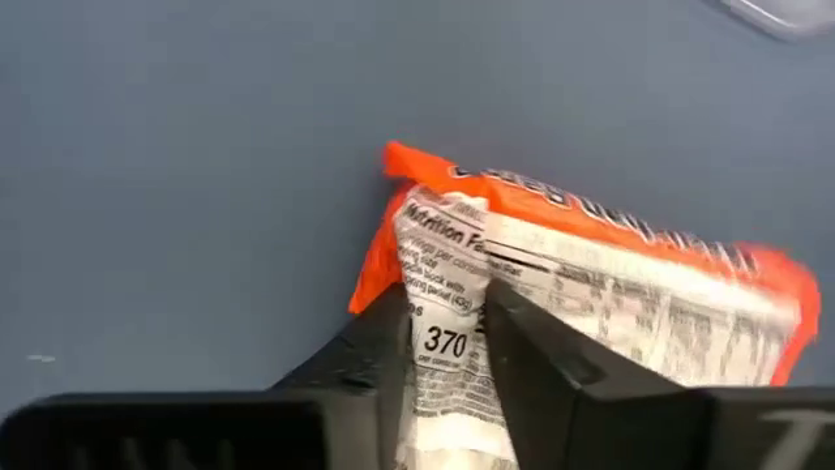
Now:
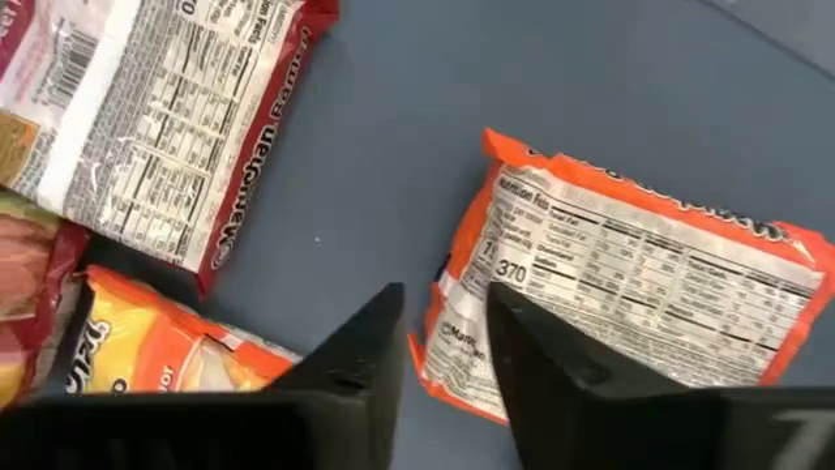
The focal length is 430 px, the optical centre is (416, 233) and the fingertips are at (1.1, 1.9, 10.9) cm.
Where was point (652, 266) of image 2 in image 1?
[625, 326]
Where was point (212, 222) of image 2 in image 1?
out of view
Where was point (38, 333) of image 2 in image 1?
out of view
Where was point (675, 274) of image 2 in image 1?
[654, 334]
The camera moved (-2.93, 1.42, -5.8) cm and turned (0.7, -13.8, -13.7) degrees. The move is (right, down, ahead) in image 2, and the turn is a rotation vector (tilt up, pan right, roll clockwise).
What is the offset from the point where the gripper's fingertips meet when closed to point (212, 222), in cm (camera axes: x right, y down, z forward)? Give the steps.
In image 1: out of view, so can't triangulate
Depth by eye ≈ 16.7 cm
Right of the camera = (x − centre x) × depth / focal length = (212 − 416) × 16.7 / 430 = -7.9 cm
Down from the camera = (y − centre y) × depth / focal length = (222 − 233) × 16.7 / 430 = -0.4 cm
Offset = (right, down, depth) − fingertips = (-7.9, -0.4, 16.7) − (1.1, 1.9, 10.9) = (-9.0, -2.3, 5.8) cm
Is that point where the fingertips would close? no
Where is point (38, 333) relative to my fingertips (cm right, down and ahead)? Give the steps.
In image 1: out of view, so can't triangulate
Depth by eye ≈ 18.0 cm
Right of the camera ≈ -16.1 cm
Down from the camera ≈ 4.3 cm
Offset = (right, down, depth) − fingertips = (-16.1, 4.3, 18.0) − (1.1, 1.9, 10.9) = (-17.2, 2.4, 7.1) cm
Is that point where the fingertips would close? no
